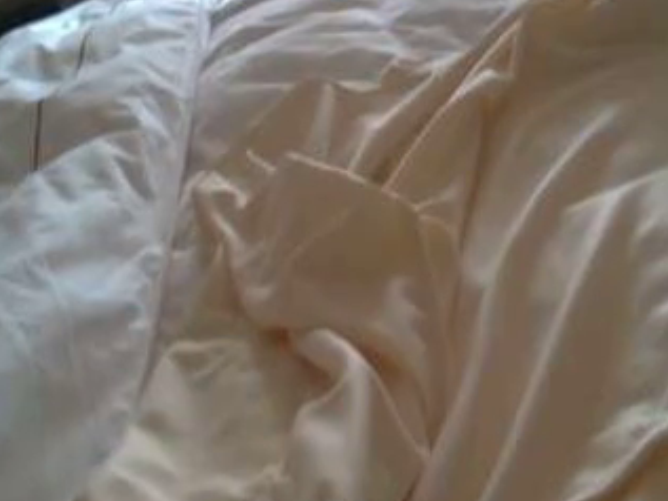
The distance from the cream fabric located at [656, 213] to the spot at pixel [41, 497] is 36 cm.
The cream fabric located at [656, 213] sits 39 cm from the camera.
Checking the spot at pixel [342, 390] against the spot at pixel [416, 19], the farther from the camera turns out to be the spot at pixel [416, 19].
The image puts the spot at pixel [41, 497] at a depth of 35 cm.
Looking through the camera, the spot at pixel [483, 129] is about 57 cm away.
